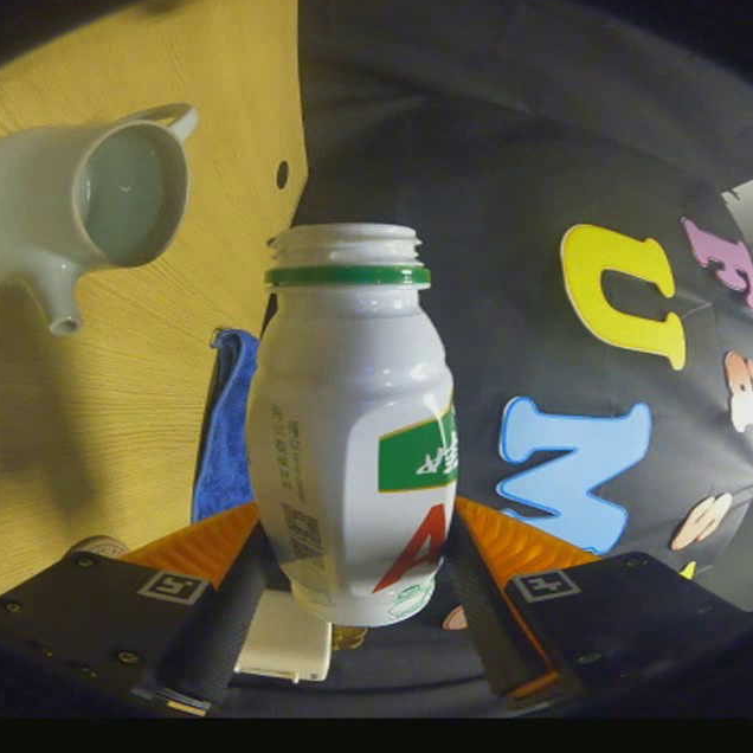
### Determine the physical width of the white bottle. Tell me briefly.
In reality, the white bottle is 5.1 centimeters wide.

